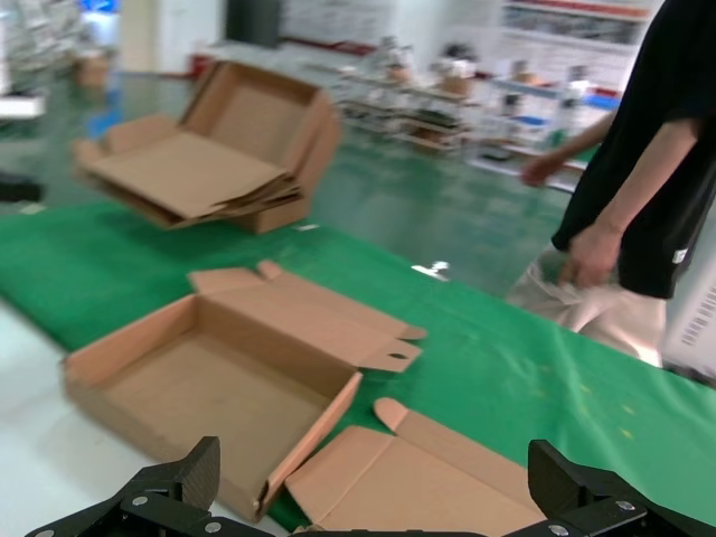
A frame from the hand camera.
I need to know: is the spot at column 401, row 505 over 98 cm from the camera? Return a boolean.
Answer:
false
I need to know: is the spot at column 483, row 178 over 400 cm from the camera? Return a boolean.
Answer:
true
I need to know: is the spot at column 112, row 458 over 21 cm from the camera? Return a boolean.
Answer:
true
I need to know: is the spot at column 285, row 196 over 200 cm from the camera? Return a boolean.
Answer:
false
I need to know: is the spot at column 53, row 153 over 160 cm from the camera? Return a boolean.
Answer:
true
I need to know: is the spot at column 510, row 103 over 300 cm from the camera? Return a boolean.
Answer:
true
